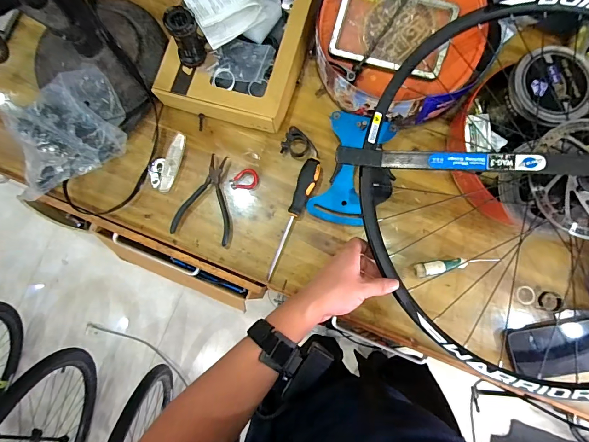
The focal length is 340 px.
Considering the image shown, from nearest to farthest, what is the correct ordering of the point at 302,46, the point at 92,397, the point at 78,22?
the point at 78,22
the point at 302,46
the point at 92,397

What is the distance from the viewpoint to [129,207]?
2.063 feet

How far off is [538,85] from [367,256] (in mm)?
375

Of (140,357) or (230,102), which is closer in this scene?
(230,102)

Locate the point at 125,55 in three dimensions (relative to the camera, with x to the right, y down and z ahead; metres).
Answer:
(-0.307, -0.300, 0.615)

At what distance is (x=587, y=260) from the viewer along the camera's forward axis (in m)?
0.58

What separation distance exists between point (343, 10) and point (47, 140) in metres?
0.57

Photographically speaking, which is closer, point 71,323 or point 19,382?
point 19,382

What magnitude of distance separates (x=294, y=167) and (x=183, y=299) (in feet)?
3.15

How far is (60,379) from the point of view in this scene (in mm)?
1039

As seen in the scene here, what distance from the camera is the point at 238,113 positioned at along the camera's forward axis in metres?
0.61

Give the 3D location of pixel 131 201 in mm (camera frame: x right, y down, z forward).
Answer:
(-302, -36, 628)

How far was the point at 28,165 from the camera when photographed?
0.63 m

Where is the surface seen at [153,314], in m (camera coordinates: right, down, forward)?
(-0.578, 0.386, 1.394)

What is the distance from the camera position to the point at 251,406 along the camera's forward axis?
352 millimetres

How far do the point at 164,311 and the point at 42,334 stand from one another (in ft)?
1.72

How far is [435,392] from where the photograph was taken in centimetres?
69.7

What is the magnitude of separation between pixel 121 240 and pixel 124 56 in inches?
14.29

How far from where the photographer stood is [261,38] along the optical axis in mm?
591

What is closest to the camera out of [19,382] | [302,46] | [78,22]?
[78,22]

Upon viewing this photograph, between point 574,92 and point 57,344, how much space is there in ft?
5.84

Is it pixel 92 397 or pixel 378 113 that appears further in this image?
pixel 92 397

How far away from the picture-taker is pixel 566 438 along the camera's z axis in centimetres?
125.4
